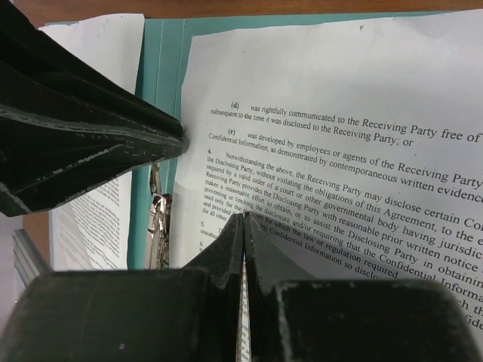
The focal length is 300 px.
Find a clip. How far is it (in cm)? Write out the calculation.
Pixel: (157, 219)
Edges: (149, 216), (170, 217)
Span in the image = √((170 − 149)² + (217 − 216)²) = 21 px
Physical span ≈ 1.4 cm
Distance = focal length × physical span ÷ span in the image = 300 × 1.4 ÷ 21 = 20.0 cm
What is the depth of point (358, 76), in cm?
10.9
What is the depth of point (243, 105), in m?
0.146
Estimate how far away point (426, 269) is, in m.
0.100
